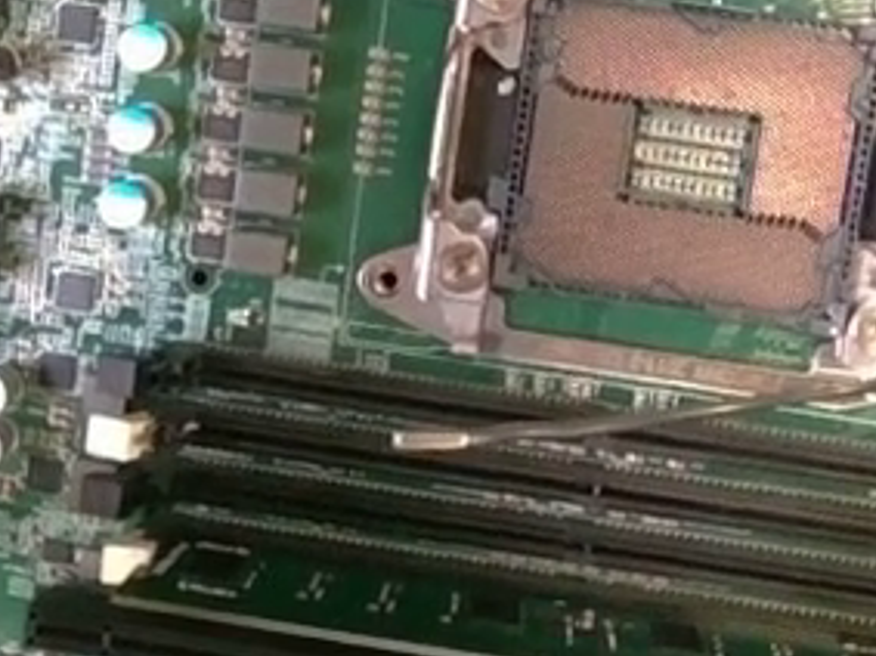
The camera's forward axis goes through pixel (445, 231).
camera frame is x right, y down, z forward. where is the ram, in inches?
(1.7, 2.6, 8.1)

With axes x right, y down, z forward, give the vector in inches that goes from the camera to the bare processor socket.
(1.6, -0.5, 8.1)

